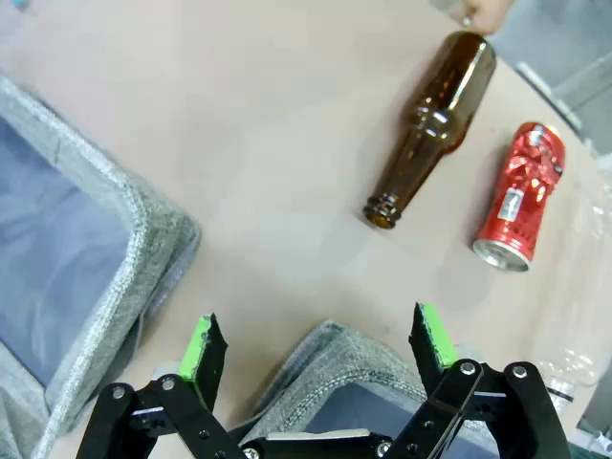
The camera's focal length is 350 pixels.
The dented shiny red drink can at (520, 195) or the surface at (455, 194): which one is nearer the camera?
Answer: dented shiny red drink can at (520, 195)
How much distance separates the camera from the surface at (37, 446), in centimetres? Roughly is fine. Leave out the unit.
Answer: 17
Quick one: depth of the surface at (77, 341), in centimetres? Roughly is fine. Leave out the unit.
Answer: 22
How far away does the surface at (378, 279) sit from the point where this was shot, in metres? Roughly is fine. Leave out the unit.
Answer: 0.26
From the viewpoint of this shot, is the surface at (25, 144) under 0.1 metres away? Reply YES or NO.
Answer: NO.
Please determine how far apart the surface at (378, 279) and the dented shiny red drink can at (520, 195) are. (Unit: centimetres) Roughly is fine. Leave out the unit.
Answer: 13
